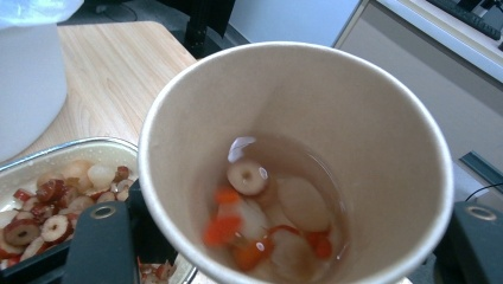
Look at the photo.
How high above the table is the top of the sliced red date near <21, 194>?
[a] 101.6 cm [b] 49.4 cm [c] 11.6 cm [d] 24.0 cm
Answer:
[c]
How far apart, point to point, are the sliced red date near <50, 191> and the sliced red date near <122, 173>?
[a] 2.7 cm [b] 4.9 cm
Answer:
[b]
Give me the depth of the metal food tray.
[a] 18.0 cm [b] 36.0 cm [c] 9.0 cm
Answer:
[a]
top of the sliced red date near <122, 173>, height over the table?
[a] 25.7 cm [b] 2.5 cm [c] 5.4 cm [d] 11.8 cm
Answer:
[d]
